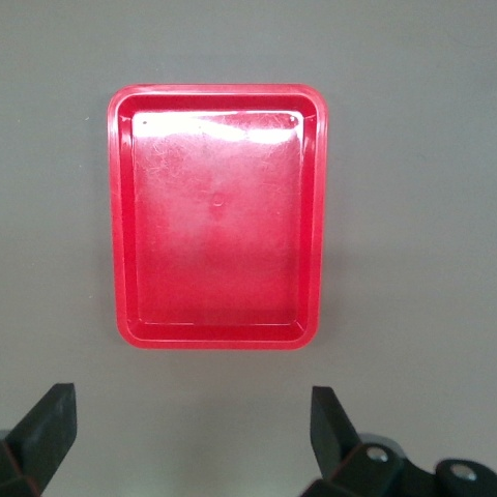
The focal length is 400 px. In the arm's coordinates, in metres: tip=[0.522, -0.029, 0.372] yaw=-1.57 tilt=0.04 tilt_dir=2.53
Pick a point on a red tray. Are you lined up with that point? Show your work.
Red tray: pixel (218, 95)
Spot straight below the gripper: (220, 252)
Error right in the image ≈ 0.002 m
Error up in the image ≈ 0.194 m
Image right, in the arm's axes = (cos(yaw), sin(yaw)) = (cos(-1.57), sin(-1.57)) = (0.001, -1.000)
Image up, in the arm's axes = (-sin(yaw), cos(yaw)) = (1.000, 0.001)
Move = error right × image right + error up × image up = 0.002 × (0.001, -1.000) + 0.194 × (1.000, 0.001) = (0.194, -0.002) m
New position = tip + move = (0.522, -0.029) + (0.194, -0.002) = (0.716, -0.031) m
Length of the move = √(0.194² + (-0.002)²) = 0.194 m
Lined up (within 0.02 m)? 0.194 ≥ 0.02, so no
